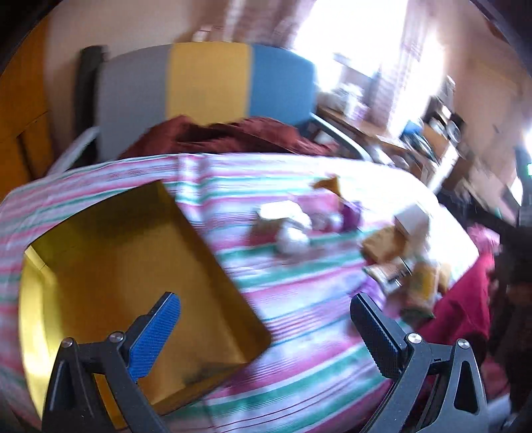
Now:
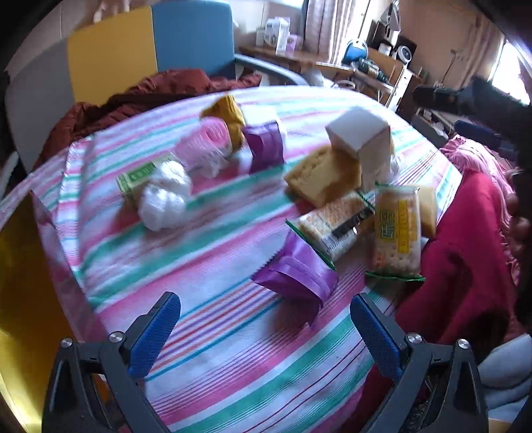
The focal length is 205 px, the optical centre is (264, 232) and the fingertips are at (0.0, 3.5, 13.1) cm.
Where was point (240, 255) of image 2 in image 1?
[334, 282]
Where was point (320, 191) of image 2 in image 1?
[382, 254]
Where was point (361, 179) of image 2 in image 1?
[407, 251]
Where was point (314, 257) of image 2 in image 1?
[378, 290]
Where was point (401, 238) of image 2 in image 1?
[425, 290]
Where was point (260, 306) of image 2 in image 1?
[345, 314]
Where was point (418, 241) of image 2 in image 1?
[434, 293]
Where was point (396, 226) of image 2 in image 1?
[423, 283]
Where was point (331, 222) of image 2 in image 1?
[386, 273]
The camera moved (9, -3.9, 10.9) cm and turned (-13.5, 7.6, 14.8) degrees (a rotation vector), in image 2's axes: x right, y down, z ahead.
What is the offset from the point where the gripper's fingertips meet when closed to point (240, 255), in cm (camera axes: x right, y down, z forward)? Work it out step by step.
Match in image 1: (334, 282)
Lens distortion: too large to triangulate
Depth by eye ≈ 18.0 cm
Right of the camera = (x - centre x) × depth / focal length = (240 - 264) × 18.0 / 205 = -2.1 cm
Down from the camera = (y - centre y) × depth / focal length = (255 - 232) × 18.0 / 205 = 2.0 cm
Offset = (right, down, depth) - fingertips = (-2.1, 2.0, 18.0) - (0.0, 3.5, 13.1) = (-2.1, -1.5, 4.9) cm
Between the fingers? no
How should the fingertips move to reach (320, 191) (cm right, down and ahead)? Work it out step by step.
Match in image 1: (382, 254)
Lens distortion: too large to triangulate
Depth by eye ≈ 20.0 cm
Right of the camera ≈ 5.7 cm
Down from the camera ≈ -4.3 cm
Offset = (right, down, depth) - fingertips = (5.7, -4.3, 20.0) - (0.0, 3.5, 13.1) = (5.7, -7.8, 6.9) cm
Between the fingers? no
